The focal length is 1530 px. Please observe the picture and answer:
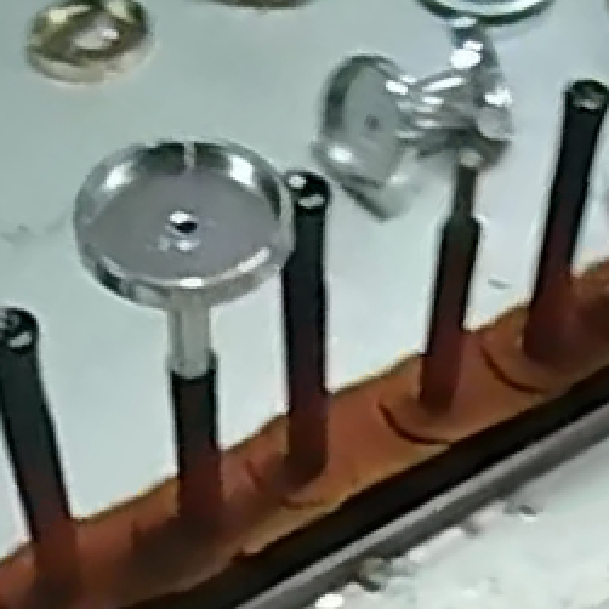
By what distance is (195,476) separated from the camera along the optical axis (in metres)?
0.584

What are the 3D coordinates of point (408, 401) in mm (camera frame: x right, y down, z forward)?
(43, 40, 631)

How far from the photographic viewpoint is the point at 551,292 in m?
0.624

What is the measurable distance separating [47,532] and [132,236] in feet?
0.482

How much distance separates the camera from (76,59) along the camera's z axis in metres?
0.826

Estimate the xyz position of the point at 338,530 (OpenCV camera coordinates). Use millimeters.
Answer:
(14, 87, 600)

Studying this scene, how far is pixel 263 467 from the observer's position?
23.83 inches

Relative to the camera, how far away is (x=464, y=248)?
568mm

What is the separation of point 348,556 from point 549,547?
81mm

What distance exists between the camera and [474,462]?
2.041 feet

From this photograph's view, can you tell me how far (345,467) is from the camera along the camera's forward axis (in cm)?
61.0

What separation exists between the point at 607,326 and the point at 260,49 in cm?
27.6

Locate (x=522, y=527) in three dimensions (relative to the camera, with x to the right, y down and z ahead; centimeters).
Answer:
(8.8, 8.9, 61.4)

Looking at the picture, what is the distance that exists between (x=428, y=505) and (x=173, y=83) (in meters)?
0.304

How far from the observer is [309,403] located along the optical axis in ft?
1.958

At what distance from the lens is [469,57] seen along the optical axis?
72.5 cm
